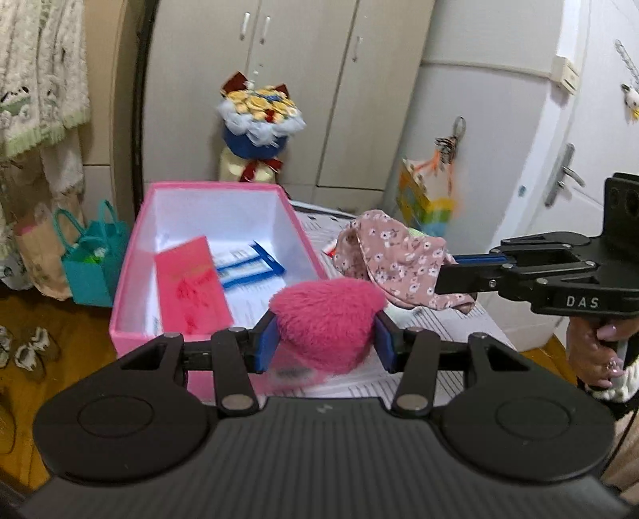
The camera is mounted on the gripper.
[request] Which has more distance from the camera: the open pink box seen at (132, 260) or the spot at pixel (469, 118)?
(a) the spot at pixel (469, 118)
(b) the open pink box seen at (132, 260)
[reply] (a)
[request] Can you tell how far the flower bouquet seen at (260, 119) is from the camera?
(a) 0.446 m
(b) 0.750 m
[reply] (b)
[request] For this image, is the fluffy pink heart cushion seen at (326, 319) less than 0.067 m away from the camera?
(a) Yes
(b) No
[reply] (b)
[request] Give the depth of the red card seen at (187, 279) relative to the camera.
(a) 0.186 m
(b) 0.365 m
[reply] (b)
